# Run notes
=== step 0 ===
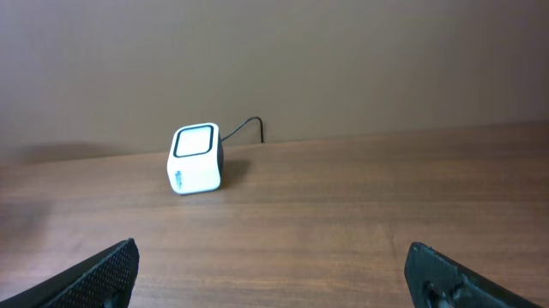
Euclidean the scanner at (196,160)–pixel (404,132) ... 43 centimeters.
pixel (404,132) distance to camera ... 59 centimeters.
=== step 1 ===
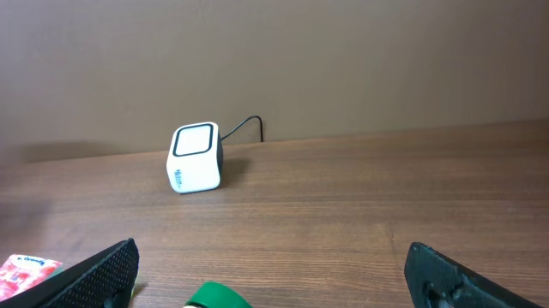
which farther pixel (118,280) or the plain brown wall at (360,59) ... The plain brown wall at (360,59).
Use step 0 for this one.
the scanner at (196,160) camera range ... 48 centimeters.
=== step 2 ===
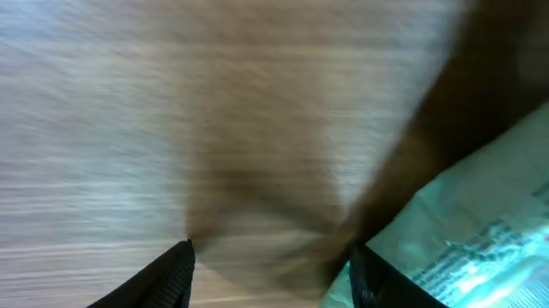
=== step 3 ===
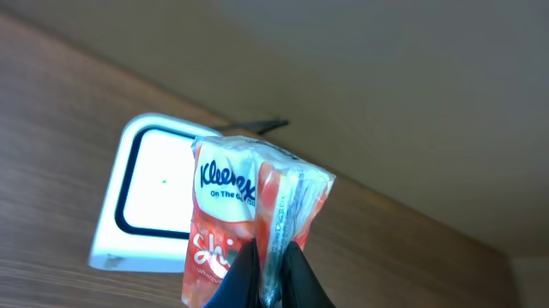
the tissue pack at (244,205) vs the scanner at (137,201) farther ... The scanner.
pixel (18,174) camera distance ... 23 centimeters.
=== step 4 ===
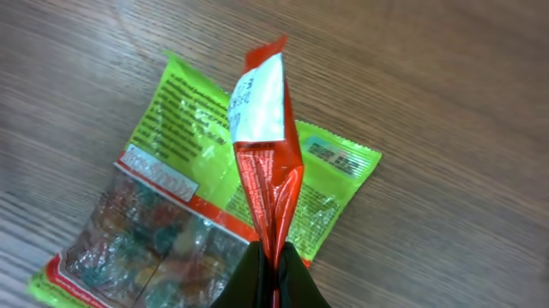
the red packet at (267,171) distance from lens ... 9 centimeters.
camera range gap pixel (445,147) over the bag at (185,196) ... 3 centimeters.
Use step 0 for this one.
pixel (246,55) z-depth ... 56 centimeters.
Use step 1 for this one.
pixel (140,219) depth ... 45 centimeters.
